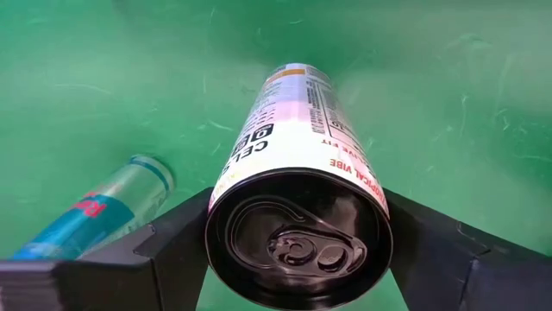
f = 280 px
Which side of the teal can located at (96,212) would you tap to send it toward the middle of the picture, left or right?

Left.

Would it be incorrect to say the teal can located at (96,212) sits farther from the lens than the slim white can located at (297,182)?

No.

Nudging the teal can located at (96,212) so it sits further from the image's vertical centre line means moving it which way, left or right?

Left.

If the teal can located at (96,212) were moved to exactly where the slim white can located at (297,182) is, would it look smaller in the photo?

No.

